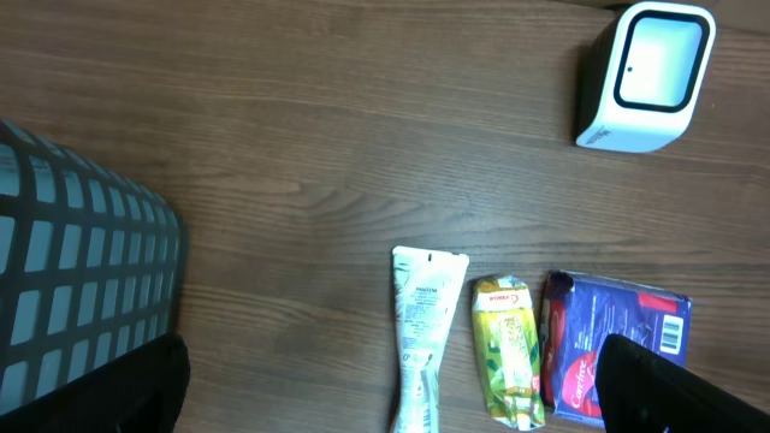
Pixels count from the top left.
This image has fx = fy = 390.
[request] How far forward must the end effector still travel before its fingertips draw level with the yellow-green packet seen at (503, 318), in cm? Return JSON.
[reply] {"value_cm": 21.7}
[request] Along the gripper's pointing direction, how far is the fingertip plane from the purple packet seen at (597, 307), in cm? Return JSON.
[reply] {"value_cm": 21.0}
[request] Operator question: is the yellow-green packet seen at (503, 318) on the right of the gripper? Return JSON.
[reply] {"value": true}
